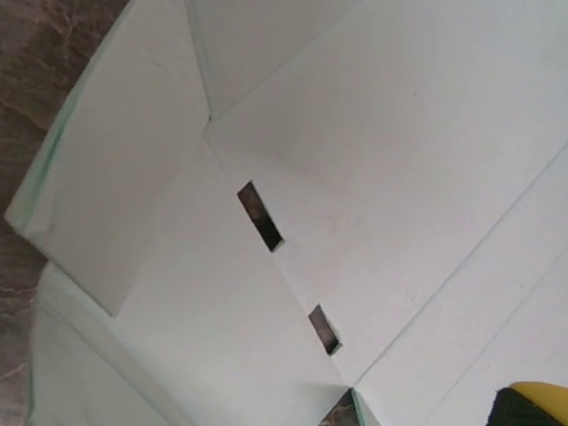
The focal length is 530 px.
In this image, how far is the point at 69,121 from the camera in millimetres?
103

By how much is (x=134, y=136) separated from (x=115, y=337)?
0.046 meters

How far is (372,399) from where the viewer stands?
6.93 inches

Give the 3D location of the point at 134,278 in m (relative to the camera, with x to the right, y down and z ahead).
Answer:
(-0.034, 0.015, 0.119)

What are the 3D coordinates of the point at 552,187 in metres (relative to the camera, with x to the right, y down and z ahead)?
(0.104, -0.010, 0.218)

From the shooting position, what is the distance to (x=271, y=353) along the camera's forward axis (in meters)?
0.147

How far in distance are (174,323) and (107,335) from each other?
1.6 centimetres

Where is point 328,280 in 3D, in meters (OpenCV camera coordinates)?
(0.013, 0.019, 0.156)

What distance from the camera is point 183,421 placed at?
134 millimetres

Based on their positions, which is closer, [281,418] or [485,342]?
[281,418]

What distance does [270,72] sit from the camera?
13.2cm

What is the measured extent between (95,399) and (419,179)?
11.3 cm

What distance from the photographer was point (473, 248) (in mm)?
195

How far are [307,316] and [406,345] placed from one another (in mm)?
47

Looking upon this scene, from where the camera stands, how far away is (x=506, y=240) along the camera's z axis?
20.6 centimetres

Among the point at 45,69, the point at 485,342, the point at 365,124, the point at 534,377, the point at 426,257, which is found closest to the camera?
the point at 45,69

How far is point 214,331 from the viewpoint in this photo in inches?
5.31

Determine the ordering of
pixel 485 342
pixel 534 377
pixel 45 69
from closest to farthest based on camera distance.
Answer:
pixel 45 69 → pixel 485 342 → pixel 534 377

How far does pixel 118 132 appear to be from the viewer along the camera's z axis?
111 millimetres

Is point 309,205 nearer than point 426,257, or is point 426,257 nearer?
point 309,205

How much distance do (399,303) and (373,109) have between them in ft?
0.209

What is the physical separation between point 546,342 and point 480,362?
0.046 meters

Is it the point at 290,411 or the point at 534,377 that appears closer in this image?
the point at 290,411
